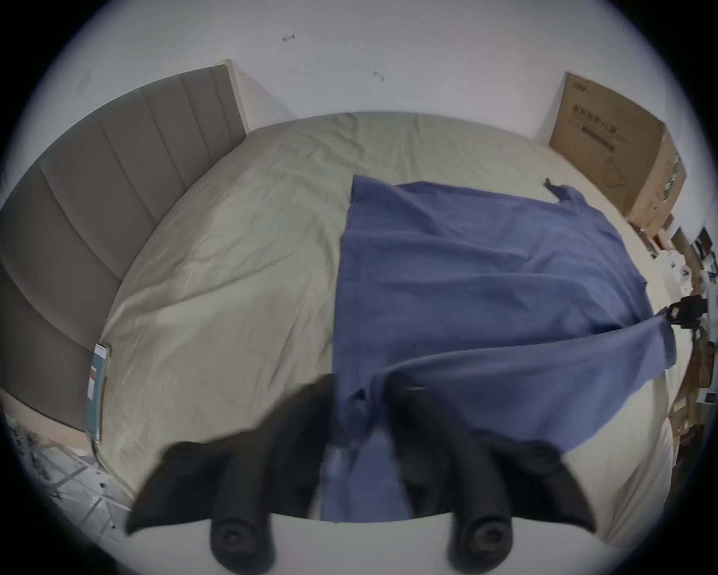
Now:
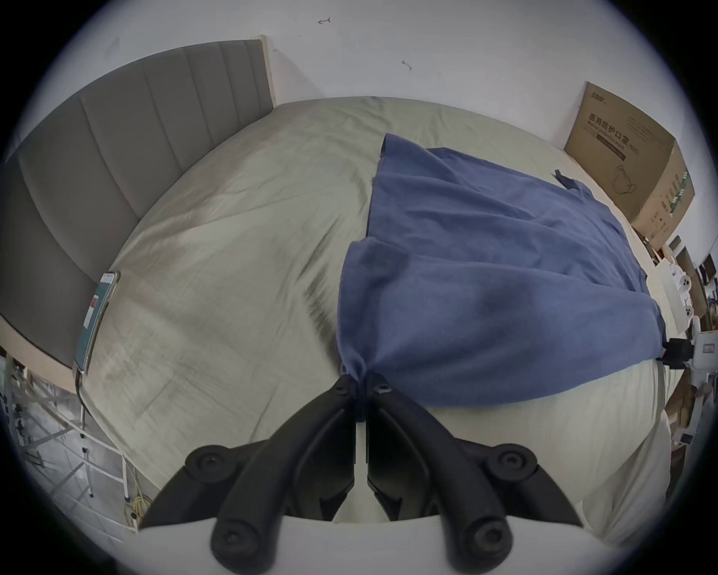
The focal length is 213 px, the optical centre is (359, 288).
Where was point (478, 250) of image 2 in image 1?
[456, 322]
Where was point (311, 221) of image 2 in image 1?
[276, 305]
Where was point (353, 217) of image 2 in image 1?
[319, 297]
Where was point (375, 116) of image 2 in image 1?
[347, 141]
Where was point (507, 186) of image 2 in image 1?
[493, 218]
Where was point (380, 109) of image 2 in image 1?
[353, 130]
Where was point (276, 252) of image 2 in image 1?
[246, 346]
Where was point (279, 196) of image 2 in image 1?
[245, 268]
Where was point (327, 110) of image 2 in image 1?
[298, 136]
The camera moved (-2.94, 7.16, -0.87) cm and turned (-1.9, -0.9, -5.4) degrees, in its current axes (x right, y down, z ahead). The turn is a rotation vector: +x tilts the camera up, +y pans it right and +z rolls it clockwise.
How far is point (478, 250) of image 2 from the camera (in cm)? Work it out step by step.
Same point in image 1: (456, 322)
Lens distortion: too large to triangulate
Depth by eye ≈ 18.9 cm
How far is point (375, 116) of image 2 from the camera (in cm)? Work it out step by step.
Same point in image 1: (347, 141)
Lens distortion: too large to triangulate
Depth by eye ≈ 43.8 cm
